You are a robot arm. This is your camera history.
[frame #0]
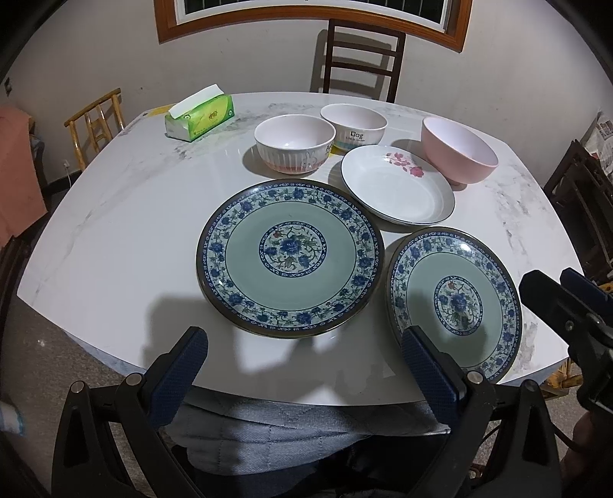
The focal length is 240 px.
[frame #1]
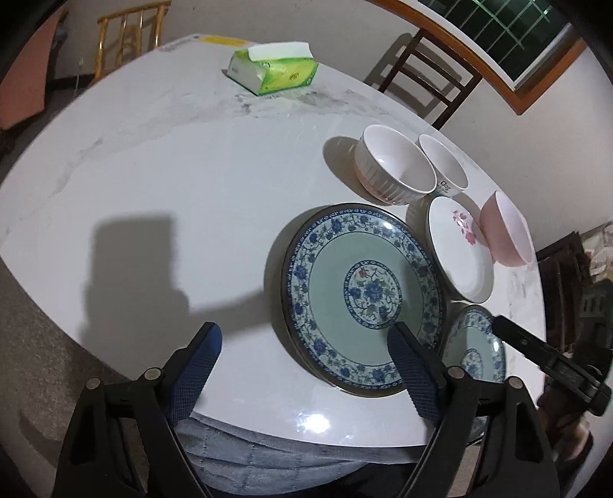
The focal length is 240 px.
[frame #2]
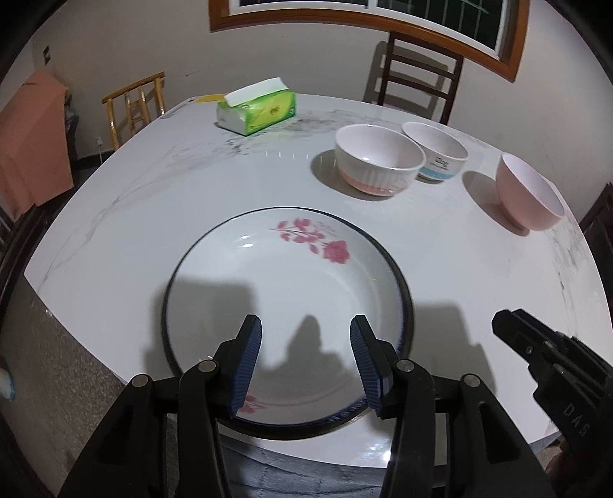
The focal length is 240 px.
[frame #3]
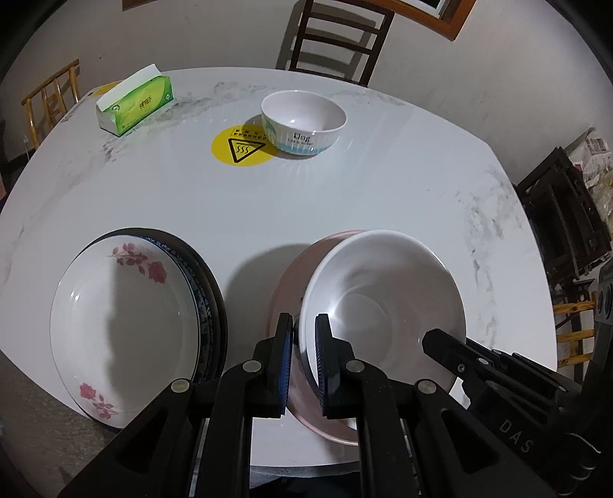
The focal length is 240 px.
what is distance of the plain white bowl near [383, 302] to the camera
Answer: approximately 0.170 m
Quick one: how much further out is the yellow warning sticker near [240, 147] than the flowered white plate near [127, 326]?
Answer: approximately 0.122 m
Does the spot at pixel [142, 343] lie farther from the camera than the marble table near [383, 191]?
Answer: no
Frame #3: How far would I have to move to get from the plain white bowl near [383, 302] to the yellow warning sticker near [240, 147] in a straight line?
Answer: approximately 0.271 m
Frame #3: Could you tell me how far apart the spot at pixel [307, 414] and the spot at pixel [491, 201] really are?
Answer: approximately 0.530 m
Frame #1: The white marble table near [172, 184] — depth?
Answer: approximately 0.210 m
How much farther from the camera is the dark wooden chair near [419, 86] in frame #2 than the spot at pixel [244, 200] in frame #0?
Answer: 0.448 m
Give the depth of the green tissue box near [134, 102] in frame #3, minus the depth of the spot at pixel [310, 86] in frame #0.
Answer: -0.711 m
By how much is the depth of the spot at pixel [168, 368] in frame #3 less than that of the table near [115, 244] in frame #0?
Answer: 0.096 m
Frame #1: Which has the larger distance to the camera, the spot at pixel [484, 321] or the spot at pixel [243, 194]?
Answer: the spot at pixel [484, 321]
